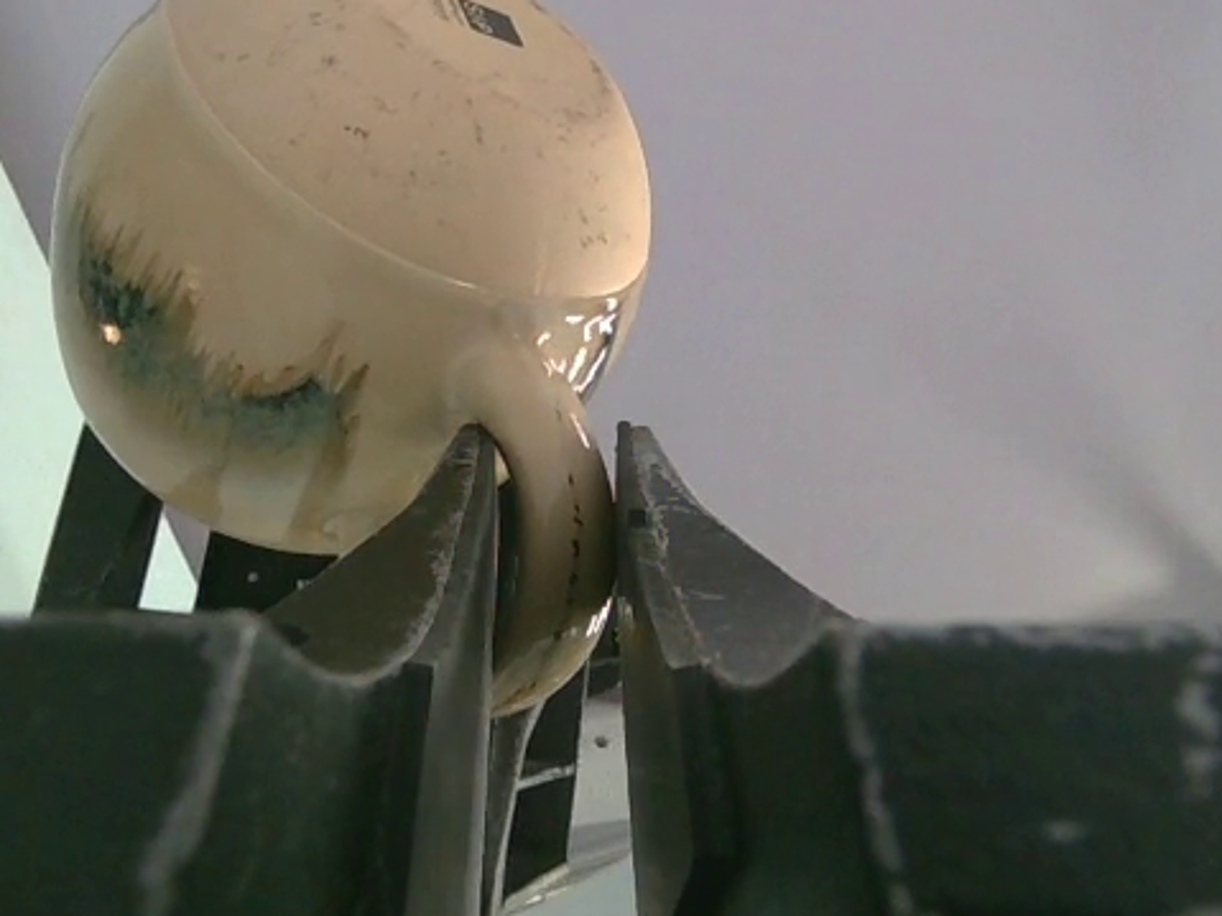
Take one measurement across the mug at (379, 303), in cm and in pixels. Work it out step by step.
Actual size: about 10.1 cm
Edge pixels: (233, 535), (558, 22)
Size in pixels = sqrt((558 - 233)^2 + (535 - 22)^2) = 607 px
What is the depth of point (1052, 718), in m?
0.032
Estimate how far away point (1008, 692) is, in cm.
3.3
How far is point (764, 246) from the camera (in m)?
0.752
